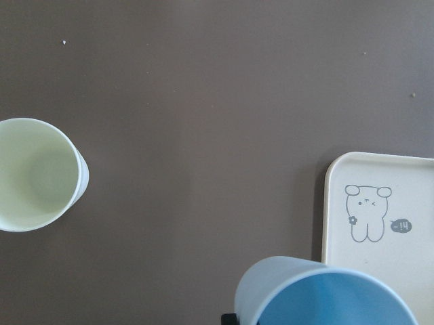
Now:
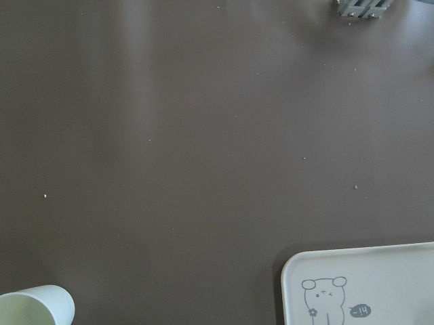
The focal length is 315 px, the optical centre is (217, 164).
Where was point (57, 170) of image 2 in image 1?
[79, 14]
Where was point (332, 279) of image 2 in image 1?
[377, 189]
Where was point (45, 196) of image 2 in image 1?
[64, 42]
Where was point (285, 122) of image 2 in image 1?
[348, 9]
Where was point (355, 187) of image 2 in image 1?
[412, 95]
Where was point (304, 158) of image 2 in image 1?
[363, 53]
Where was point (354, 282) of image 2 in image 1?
[399, 194]
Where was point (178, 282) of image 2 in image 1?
[211, 166]
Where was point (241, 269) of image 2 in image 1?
[281, 163]
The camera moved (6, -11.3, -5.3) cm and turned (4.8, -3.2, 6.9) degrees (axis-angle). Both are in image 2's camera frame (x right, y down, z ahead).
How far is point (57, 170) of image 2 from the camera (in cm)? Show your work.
Same point in image 1: (79, 14)
Lens distortion: small
Corrected for the turn = (79, 14) rotated by (-4.8, 3.2, -6.9) degrees = (89, 64)
Parallax in y = 64 − 170 = -106 px
Pixels from centre = 64 − 164 = -100 px
Depth = (focal length × move down − pixels from centre × move ahead) / parallax = (315 × (-11.3) − (-100) × (-5.3)) / (-106) = (-3559.5 − 530) / (-106) = -4089.5 / (-106) = 38.6 cm
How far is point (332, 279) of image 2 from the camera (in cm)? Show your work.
Same point in image 1: (377, 189)
Lens distortion: small
Corrected for the turn = (377, 189) rotated by (-4.8, 3.2, -6.9) degrees = (405, 196)
Parallax in y = 196 − 279 = -83 px
Pixels from centre = 196 − 164 = 32 px
Depth = (focal length × move down − pixels from centre × move ahead) / parallax = (315 × (-11.3) − 32 × (-5.3)) / (-83) = (-3559.5 − (-169.6)) / (-83) = -3389.9 / (-83) = 40.8 cm
